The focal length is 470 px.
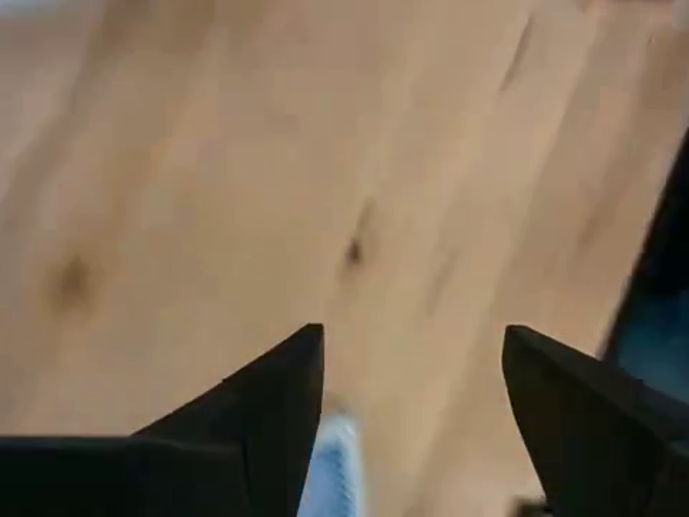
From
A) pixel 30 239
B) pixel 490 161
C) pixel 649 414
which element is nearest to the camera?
pixel 649 414

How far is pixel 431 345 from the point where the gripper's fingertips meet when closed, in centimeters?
14.0

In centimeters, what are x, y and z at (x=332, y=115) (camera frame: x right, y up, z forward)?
(-0.5, 6.4, 21.0)

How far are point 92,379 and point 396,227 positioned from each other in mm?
147

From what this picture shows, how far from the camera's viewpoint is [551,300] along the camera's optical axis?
269 mm

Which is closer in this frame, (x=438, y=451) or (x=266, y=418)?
(x=266, y=418)

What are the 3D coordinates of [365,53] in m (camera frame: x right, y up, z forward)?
(0.010, 0.094, 0.213)

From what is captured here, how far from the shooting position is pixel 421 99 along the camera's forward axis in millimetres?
225

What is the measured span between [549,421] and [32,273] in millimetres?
184

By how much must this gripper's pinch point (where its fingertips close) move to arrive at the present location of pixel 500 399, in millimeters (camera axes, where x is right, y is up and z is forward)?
(16, -7, -21)

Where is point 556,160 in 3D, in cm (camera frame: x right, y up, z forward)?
(12.0, 5.6, 25.8)

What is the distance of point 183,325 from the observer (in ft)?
0.650

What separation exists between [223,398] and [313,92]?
16.8 centimetres

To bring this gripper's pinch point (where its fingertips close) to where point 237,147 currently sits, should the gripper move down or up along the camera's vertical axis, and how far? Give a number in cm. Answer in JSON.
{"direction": "up", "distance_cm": 6.7}

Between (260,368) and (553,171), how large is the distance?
233 millimetres

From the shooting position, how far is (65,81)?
0.570 feet

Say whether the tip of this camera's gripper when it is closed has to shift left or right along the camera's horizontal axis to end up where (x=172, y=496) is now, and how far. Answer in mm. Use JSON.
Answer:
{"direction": "left", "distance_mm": 28}

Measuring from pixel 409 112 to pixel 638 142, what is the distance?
160 mm

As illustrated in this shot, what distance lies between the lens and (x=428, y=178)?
231 mm

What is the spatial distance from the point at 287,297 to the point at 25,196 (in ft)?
0.354

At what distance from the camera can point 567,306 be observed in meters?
0.274

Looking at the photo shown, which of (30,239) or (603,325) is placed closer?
(30,239)

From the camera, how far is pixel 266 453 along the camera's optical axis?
2.43 inches

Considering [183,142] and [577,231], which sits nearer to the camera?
[183,142]

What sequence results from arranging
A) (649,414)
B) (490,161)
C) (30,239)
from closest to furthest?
(649,414)
(30,239)
(490,161)

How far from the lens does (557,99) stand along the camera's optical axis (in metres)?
0.254

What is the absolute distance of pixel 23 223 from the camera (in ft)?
0.573
